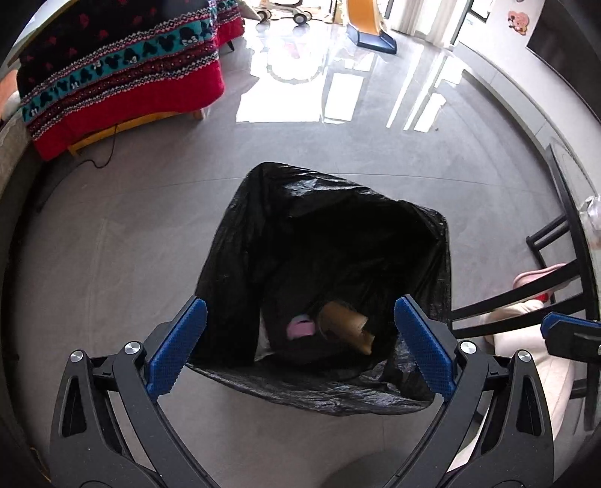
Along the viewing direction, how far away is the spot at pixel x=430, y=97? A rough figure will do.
roughly 40 inches
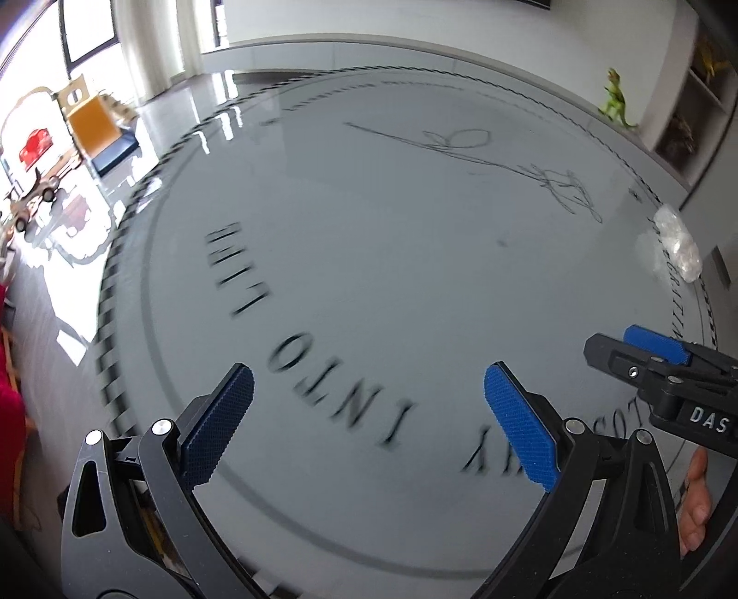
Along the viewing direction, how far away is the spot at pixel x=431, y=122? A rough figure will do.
roughly 12 inches
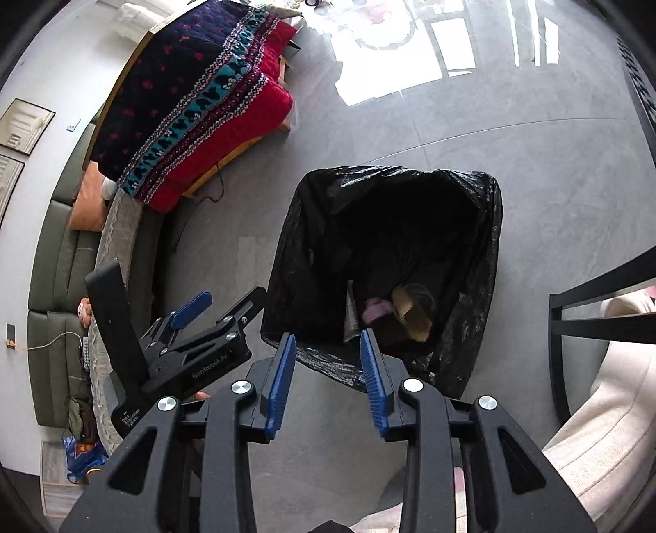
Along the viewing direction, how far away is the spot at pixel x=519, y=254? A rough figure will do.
roughly 16 inches
